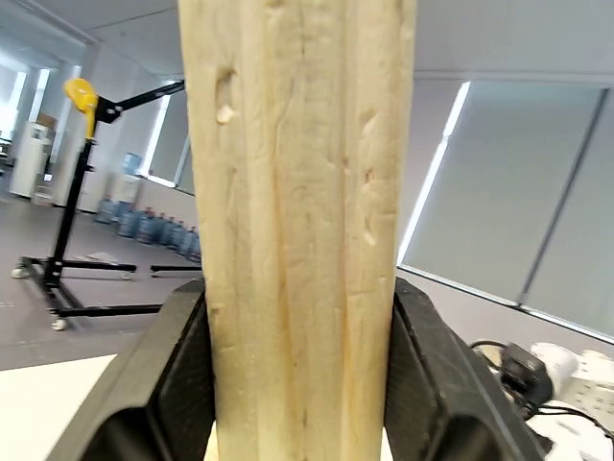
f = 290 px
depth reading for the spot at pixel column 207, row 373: 69 mm
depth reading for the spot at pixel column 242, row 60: 57 mm
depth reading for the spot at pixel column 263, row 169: 60 mm
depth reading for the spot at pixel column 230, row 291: 66 mm
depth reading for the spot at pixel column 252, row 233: 62 mm
